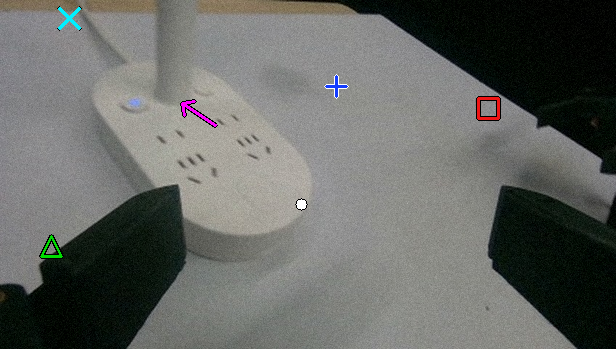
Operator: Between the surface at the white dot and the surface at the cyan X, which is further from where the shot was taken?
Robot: the surface at the cyan X
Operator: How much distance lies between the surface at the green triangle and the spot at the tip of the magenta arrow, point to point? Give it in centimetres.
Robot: 11.4 centimeters
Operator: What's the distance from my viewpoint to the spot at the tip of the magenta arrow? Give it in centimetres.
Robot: 22.2 centimeters
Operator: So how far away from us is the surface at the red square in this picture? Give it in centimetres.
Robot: 47.9 centimeters
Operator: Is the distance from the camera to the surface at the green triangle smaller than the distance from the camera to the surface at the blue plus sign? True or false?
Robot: true
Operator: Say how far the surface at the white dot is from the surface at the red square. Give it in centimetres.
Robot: 41.4 centimeters
